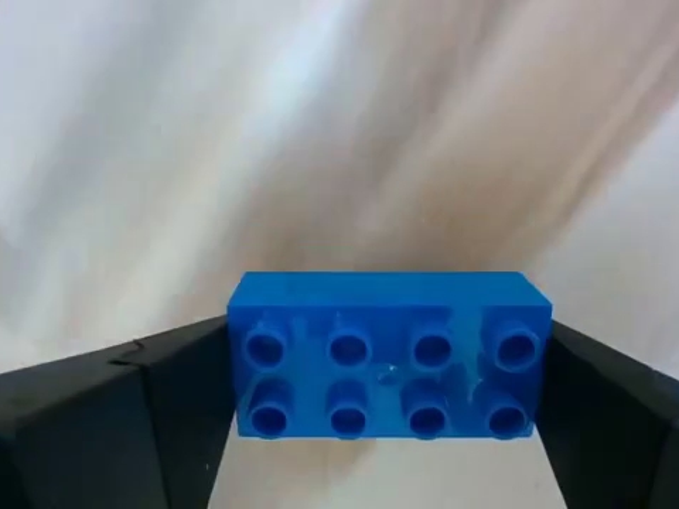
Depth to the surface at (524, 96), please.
4.8 inches
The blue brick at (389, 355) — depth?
3.7 inches
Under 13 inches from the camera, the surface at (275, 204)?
Yes
